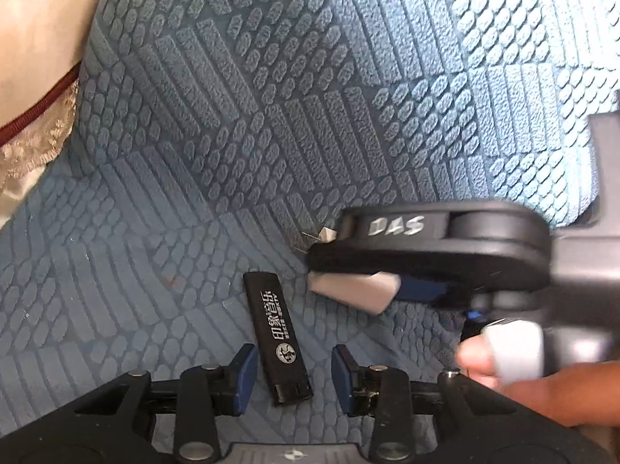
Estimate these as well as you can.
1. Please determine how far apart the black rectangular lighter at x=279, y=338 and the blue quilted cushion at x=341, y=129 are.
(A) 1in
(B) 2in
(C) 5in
C
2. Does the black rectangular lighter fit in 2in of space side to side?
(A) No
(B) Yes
B
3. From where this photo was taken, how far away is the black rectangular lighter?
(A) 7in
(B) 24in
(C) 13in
A
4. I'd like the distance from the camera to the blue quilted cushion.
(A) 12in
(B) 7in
B
